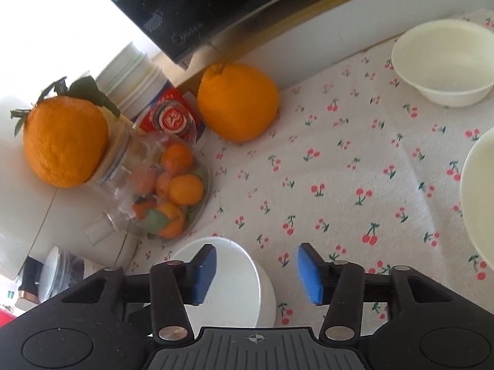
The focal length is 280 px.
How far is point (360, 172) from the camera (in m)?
0.238
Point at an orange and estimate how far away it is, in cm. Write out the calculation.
Position in the image: (238, 100)
Edges: (197, 91), (276, 113)
Apparent size = √((276 - 197)² + (113 - 91)²) = 82 px
Physical size ≈ 9.4 cm
Distance = focal length · physical size / apparent size = 280 · 9.4 / 82 = 32.1 cm
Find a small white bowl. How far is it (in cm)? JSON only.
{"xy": [454, 61], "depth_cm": 22.5}
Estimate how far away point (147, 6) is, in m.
0.247
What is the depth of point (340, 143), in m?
0.271
